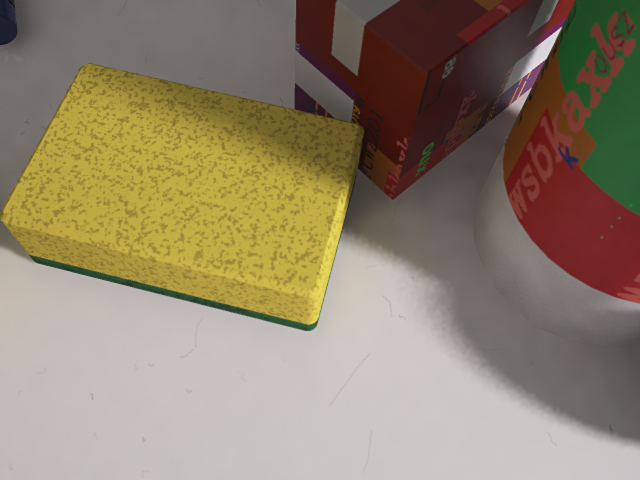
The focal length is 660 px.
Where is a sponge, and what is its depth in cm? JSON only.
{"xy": [189, 194], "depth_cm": 21.7}
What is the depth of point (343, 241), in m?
0.250
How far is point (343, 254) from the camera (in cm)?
24.7
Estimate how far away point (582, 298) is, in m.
0.209
